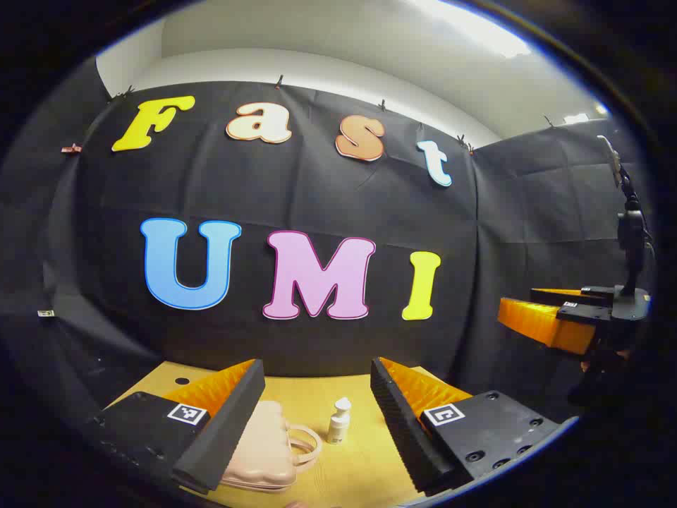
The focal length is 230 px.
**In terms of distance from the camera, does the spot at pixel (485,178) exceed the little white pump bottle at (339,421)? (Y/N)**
Y

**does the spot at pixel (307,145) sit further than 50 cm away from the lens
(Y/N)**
Y

